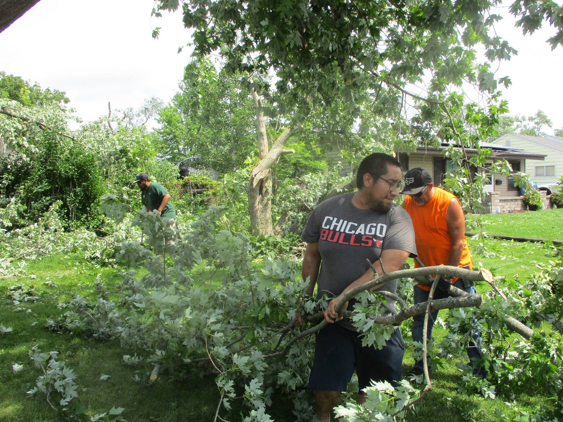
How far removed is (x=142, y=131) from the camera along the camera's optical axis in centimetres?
1617

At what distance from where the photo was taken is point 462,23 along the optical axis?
400 cm

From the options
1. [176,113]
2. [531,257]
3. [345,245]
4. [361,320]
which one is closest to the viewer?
[361,320]

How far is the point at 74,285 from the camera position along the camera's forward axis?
23.2 ft

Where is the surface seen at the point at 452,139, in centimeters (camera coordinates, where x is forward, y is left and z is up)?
(473, -191, 80)

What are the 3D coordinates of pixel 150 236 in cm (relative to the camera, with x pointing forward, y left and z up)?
(373, 114, -22)

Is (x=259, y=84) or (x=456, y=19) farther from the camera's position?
(x=259, y=84)

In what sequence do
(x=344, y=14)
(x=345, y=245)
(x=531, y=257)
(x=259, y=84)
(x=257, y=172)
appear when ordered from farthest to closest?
1. (x=257, y=172)
2. (x=531, y=257)
3. (x=259, y=84)
4. (x=344, y=14)
5. (x=345, y=245)

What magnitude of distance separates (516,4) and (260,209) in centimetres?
837

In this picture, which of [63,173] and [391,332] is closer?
[391,332]

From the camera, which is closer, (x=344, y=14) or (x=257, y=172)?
(x=344, y=14)

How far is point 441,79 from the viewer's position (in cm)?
451

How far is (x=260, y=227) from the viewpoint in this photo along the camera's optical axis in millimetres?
11564

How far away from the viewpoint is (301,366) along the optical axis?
10.9ft

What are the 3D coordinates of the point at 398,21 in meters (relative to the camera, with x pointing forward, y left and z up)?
(4.86, -1.35, 2.18)

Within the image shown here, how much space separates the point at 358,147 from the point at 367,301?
5.09m

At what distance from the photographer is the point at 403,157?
19.4m

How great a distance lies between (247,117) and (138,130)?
16655 mm

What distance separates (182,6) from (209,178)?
50.6 feet

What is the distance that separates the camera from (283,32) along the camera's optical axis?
4.16 meters

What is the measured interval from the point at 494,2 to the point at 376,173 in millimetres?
2426

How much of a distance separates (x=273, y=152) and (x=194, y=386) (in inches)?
346

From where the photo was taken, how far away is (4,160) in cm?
1306
